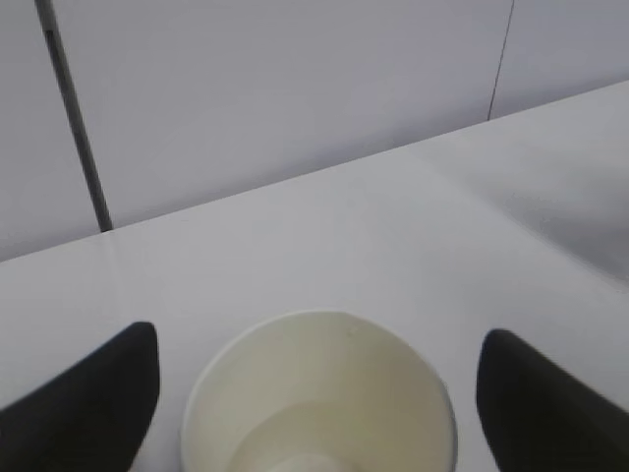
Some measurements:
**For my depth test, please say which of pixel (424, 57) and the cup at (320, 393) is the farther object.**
Pixel (424, 57).

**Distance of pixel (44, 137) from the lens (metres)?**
0.293 m.

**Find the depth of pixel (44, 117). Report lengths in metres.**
0.288 m.

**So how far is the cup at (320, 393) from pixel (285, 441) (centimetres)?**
5.4 cm.

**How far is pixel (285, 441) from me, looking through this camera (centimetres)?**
20.8 cm.

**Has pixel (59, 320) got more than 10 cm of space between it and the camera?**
Yep.

